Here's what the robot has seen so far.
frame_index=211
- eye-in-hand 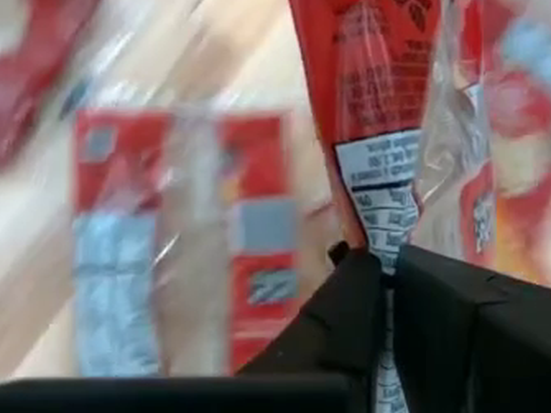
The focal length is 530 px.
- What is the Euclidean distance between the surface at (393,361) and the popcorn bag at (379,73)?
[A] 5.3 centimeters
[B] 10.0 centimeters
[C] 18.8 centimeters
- [A]
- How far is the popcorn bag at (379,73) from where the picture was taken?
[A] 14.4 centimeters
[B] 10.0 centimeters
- [B]
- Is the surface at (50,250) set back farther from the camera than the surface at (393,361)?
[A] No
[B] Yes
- [B]
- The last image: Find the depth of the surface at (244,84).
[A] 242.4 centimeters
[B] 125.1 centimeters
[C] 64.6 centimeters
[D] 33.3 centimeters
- [D]
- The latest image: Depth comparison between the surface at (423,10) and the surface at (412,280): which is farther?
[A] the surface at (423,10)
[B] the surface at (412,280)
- [A]
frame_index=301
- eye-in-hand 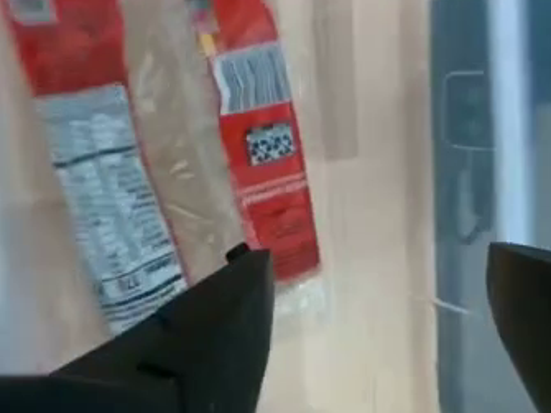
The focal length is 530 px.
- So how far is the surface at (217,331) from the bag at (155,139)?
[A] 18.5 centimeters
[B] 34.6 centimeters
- [A]
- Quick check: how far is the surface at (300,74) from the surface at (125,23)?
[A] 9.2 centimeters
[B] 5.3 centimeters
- [A]
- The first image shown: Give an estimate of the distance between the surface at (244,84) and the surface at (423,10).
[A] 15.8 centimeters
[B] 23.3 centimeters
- [B]
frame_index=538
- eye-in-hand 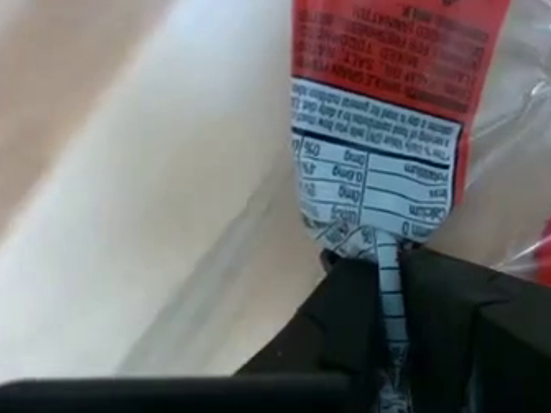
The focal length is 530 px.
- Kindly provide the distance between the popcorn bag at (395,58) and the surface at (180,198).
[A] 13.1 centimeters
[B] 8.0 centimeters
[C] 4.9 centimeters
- [B]
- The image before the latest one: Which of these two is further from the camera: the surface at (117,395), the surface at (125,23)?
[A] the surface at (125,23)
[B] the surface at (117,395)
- [A]
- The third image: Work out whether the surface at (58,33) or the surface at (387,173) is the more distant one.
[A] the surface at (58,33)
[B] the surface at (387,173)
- [A]
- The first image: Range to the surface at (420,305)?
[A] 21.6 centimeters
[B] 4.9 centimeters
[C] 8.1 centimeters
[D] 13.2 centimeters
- [C]
